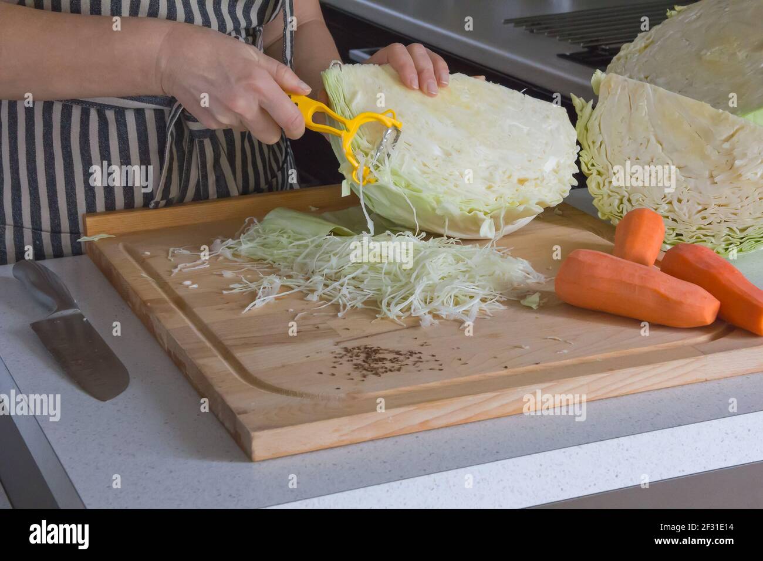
d(the halved cabbage at 458,151, the carrot at 632,291) = 0.3 m
d(the kitchen knife at 73,335, the yellow vegetable peeler at 351,131) = 0.3 m
d(pixel 711,172, pixel 514,212) = 0.2 m
